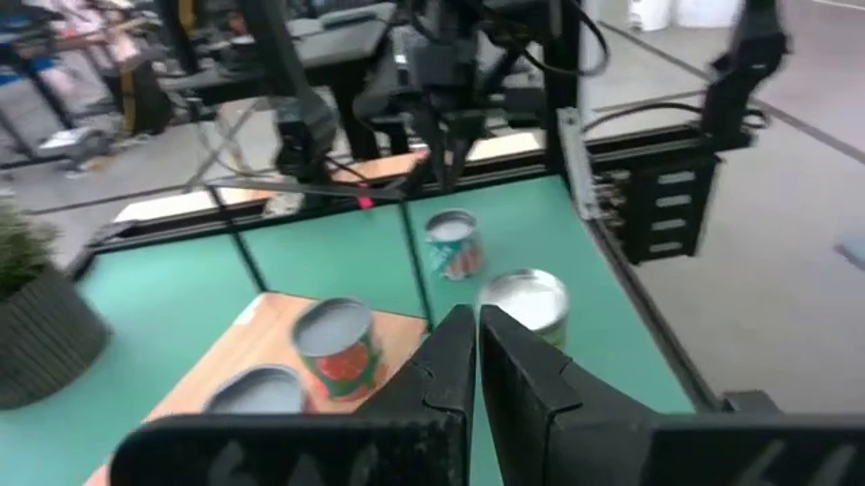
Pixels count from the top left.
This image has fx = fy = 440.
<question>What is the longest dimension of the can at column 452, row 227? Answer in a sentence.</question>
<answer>Based on the photo, the length of the can at column 452, row 227 is estimated at 0.080 m.</answer>
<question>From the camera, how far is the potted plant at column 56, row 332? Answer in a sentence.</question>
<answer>The distance from the camera to the potted plant at column 56, row 332 is 0.456 m.</answer>
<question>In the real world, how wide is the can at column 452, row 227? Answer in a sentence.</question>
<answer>The physical width of the can at column 452, row 227 comes out to 0.055 m.</answer>
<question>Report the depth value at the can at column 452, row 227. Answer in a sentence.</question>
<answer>The depth of the can at column 452, row 227 is 0.493 m.</answer>
